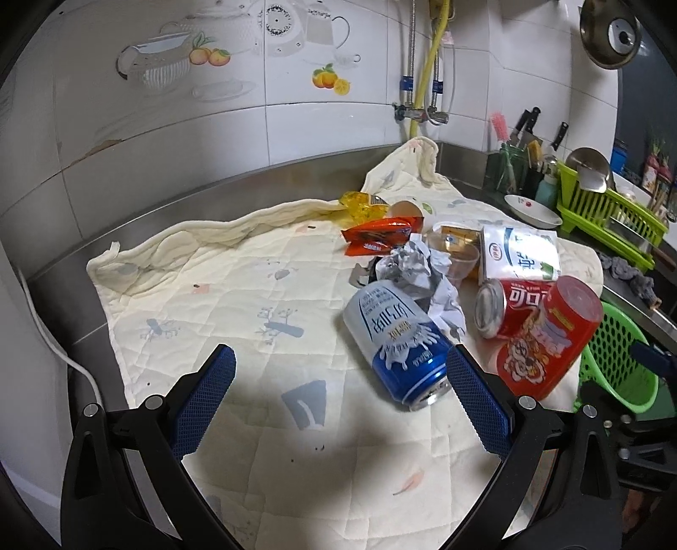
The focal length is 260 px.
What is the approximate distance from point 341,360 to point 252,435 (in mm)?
111

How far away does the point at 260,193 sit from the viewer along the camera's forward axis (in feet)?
1.324

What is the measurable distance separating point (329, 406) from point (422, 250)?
16.5 cm

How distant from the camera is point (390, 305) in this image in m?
0.214

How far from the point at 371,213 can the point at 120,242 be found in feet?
1.286

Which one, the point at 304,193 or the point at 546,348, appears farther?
the point at 304,193

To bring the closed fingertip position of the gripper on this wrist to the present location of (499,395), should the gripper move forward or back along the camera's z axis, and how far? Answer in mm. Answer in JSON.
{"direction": "back", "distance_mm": 61}

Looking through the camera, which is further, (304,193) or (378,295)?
(304,193)

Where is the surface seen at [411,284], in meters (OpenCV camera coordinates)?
(0.066, 0.010, 0.235)

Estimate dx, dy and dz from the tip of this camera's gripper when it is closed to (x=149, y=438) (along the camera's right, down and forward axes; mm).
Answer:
(-53, 11, -84)

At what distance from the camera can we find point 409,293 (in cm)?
24.0

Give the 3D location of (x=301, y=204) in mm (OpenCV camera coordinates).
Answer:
(-60, -108, 398)

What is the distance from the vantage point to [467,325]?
0.276 meters

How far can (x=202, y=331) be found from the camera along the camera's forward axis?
0.261m

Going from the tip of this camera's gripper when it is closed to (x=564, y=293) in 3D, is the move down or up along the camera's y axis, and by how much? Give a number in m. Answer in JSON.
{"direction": "up", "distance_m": 0.019}

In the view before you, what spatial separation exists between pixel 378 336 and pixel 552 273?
0.741 ft

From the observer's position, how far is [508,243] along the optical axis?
0.843 feet

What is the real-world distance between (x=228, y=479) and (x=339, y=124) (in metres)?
0.573

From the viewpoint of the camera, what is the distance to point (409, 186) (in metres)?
0.633

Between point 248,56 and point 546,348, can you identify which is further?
point 248,56

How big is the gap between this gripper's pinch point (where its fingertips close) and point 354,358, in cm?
12.4

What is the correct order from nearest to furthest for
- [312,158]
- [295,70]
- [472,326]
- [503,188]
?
[472,326] → [295,70] → [312,158] → [503,188]

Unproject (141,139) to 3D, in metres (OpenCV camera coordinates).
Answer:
(-0.262, -0.176, 0.235)

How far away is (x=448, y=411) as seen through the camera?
0.633 ft

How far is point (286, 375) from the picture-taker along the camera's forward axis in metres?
0.225

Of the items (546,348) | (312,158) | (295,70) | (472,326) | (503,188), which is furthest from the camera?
(503,188)

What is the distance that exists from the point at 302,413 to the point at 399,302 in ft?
0.413
